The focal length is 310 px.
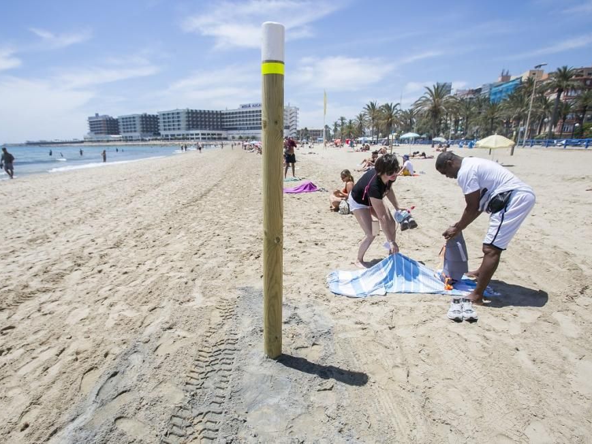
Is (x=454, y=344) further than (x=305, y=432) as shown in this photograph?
Yes

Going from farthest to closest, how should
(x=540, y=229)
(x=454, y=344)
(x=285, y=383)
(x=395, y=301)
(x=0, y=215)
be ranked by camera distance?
(x=0, y=215), (x=540, y=229), (x=395, y=301), (x=454, y=344), (x=285, y=383)

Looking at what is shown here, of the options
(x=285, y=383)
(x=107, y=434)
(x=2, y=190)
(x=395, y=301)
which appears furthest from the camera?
(x=2, y=190)

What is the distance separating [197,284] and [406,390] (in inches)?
98.8

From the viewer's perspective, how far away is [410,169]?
12.3 meters

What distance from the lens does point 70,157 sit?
49.4 m

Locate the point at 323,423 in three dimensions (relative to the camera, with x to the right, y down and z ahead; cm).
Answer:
(17, 125, 195)

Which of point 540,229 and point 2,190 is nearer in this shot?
point 540,229

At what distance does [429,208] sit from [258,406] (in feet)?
22.6

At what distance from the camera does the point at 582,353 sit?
2.58m

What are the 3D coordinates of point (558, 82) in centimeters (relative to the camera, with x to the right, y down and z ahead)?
(3171, -1690, 3956)

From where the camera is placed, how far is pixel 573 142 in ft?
99.1

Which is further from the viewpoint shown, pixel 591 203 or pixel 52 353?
pixel 591 203

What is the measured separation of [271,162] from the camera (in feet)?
6.87

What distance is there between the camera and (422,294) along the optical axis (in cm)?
351

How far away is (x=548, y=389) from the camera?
7.29 ft

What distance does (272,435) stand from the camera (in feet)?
6.13

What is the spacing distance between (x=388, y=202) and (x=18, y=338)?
25.3 ft

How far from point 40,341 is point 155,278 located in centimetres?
134

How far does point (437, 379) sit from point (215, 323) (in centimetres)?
190

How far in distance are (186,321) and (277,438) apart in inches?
59.5

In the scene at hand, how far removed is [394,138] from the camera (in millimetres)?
59013

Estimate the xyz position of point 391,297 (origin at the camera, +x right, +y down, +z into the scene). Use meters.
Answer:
(1.02, 0.82, 3.45)
